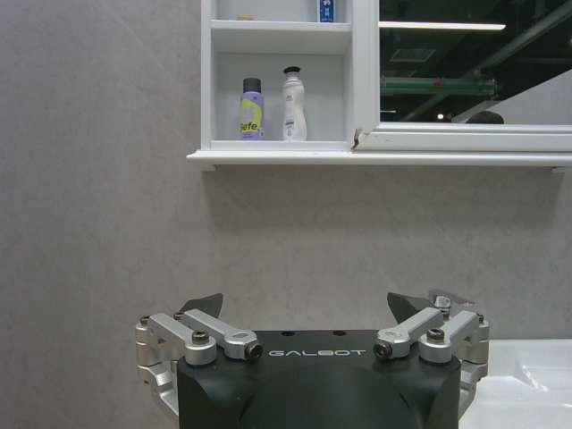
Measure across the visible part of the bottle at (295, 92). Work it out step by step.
True span ≈ 13.9 cm
Edges: (295, 66), (295, 140)
Span in the image = 140 - 66 = 74 px
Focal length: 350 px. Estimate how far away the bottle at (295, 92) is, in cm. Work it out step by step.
Depth = focal length · true span / span in the image = 350 · 13.9 / 74 = 65.7 cm
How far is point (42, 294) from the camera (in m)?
0.725
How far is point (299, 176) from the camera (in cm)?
74.0
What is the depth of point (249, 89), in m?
0.650
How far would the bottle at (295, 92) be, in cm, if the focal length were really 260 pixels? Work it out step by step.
Depth = focal length · true span / span in the image = 260 · 13.9 / 74 = 48.8 cm
